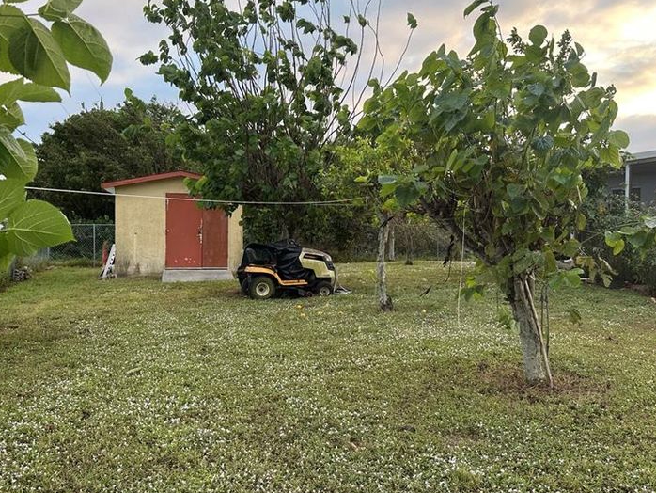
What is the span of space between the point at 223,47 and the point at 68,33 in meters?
8.81

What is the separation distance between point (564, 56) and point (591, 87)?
246 mm

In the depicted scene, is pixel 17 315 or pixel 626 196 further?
pixel 626 196

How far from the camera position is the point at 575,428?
320 cm

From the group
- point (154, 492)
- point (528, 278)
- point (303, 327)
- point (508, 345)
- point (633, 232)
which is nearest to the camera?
point (154, 492)

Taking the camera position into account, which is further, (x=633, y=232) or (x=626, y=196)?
(x=626, y=196)

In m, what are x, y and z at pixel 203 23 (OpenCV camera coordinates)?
(-2.32, -4.13, 8.78)

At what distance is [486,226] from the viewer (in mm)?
3777

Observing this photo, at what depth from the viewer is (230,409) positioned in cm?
355

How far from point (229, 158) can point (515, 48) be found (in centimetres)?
626

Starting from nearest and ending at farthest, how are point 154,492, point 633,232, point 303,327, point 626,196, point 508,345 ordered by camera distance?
1. point 154,492
2. point 633,232
3. point 508,345
4. point 303,327
5. point 626,196

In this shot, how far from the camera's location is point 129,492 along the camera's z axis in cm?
248

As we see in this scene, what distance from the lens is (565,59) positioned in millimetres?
2845

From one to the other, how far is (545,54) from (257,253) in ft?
22.9

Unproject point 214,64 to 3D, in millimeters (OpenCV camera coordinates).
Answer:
(-2010, -3225, 8387)

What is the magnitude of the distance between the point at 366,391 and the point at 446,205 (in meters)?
1.65

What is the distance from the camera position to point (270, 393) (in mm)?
3877

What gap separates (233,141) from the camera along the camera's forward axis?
28.8ft

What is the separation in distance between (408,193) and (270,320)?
4.38 metres

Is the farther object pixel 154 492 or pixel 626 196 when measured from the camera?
pixel 626 196

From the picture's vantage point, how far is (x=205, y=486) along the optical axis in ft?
8.35

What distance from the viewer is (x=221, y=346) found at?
532 centimetres

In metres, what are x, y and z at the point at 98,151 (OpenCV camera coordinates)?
(-10.34, -4.25, 21.28)
